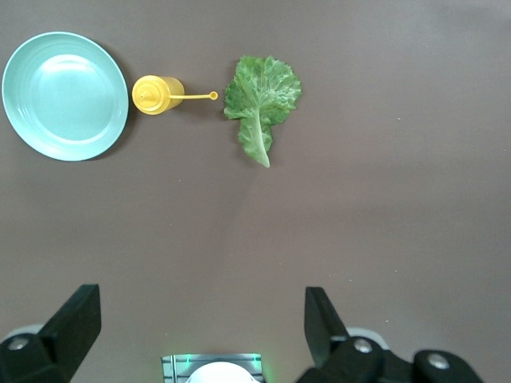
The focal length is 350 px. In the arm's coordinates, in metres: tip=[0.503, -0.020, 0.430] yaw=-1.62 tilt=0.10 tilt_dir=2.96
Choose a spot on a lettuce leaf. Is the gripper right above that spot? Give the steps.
Lettuce leaf: pixel (262, 99)
Spot straight below the gripper: (223, 148)
Gap right in the image ≈ 0.063 m
Gap up in the image ≈ 0.080 m
Image right, in the arm's axes = (cos(yaw), sin(yaw)) = (cos(-1.62), sin(-1.62)) = (-0.049, -0.999)
Image up, in the arm's axes = (-sin(yaw), cos(yaw)) = (0.999, -0.049)
Move = gap right * image right + gap up * image up = 0.063 * (-0.049, -0.999) + 0.080 * (0.999, -0.049) = (0.077, -0.067) m
Target = tip + move = (0.503, -0.020) + (0.077, -0.067) = (0.580, -0.087) m
Distance to move = sqrt(0.077^2 + (-0.067)^2) = 0.102 m
Lined up (within 0.02 m)? 0.102 >= 0.02, so no
